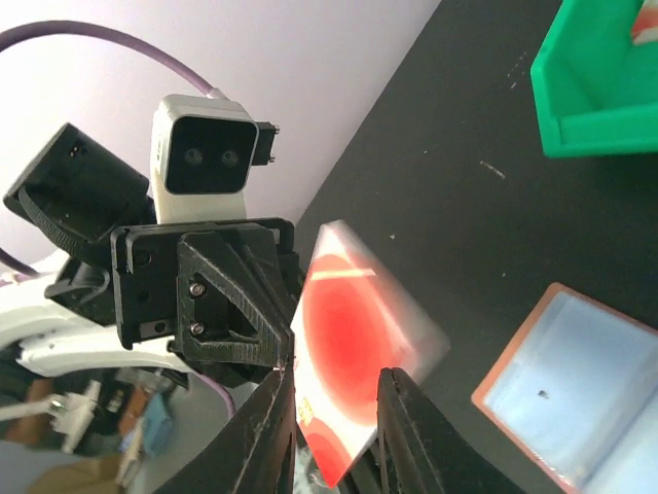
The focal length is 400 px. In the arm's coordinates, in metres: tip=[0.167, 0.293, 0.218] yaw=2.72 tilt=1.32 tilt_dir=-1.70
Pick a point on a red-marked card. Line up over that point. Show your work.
Red-marked card: at (357, 324)
Going straight down, the gripper lands: below the picture
Offset right in the picture ≈ -0.008 m
Offset up in the picture ≈ 0.028 m
Picture right, in the arm's axes = (cos(yaw), sin(yaw)) = (cos(2.72), sin(2.72)) = (-0.912, 0.409)
Picture up, in the arm's axes = (-sin(yaw), cos(yaw)) = (-0.409, -0.912)
Move = offset right × picture right + offset up × picture up = -0.008 × (-0.912, 0.409) + 0.028 × (-0.409, -0.912) = (-0.004, -0.029) m
Target = tip + move = (0.167, 0.293) + (-0.004, -0.029) = (0.163, 0.264) m
Distance to move = √((-0.004)² + (-0.029)²) = 0.029 m
Already lined up (within 0.02 m)? 0.029 ≥ 0.02, so no
